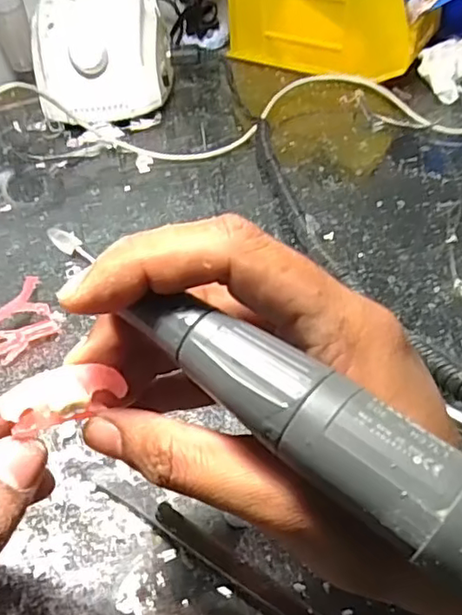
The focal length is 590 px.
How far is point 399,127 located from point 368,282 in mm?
191

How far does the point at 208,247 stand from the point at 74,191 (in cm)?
32.3

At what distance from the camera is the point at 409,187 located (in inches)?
17.17

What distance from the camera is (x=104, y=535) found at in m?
0.25

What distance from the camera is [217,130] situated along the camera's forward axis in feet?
1.66

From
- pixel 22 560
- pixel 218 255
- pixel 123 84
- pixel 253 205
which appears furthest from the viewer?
pixel 123 84

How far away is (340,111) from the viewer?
51.8 cm

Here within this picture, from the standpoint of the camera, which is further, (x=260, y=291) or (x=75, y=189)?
(x=75, y=189)

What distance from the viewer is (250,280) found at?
0.15 metres

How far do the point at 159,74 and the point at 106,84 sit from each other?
0.04 meters

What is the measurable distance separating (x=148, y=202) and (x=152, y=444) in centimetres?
29.5

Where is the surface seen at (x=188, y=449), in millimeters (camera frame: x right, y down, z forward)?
(-12, 40, 162)

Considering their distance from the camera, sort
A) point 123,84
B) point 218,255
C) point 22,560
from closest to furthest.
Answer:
point 218,255 → point 22,560 → point 123,84

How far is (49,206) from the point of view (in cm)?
43.5

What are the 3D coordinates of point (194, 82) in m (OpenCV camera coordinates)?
(-0.033, -0.202, 0.566)

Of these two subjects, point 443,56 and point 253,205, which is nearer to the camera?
point 253,205

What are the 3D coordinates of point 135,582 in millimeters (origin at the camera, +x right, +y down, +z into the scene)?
(-40, 115, 238)

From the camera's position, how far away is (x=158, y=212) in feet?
1.40

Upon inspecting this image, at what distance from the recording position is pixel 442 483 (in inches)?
4.92

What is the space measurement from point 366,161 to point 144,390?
0.34 meters

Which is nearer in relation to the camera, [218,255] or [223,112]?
[218,255]

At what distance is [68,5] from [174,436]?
1.445ft

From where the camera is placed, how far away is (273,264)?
15.3 centimetres
